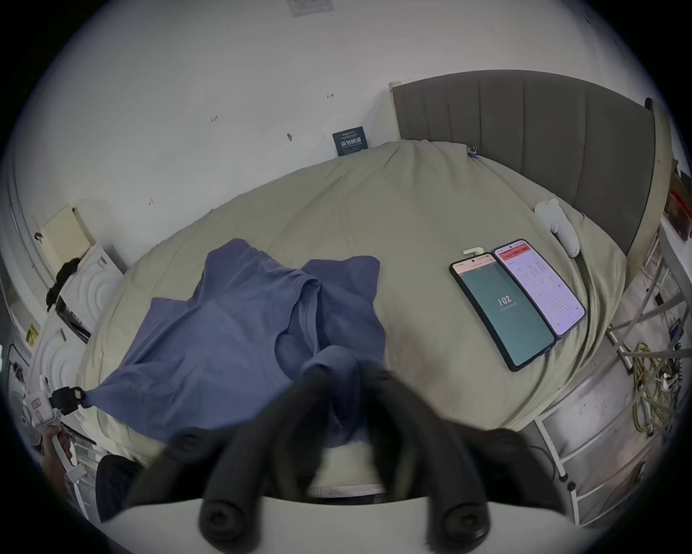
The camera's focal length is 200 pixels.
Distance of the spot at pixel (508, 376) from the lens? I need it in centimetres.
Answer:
15.0
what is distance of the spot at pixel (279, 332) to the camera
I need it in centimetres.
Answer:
24.0
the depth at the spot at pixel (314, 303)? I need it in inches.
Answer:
9.6
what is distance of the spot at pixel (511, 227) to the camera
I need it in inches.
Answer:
10.8
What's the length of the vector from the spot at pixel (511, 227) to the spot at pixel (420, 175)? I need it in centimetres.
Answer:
28.1
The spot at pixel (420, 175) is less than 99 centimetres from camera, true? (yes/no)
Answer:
Yes
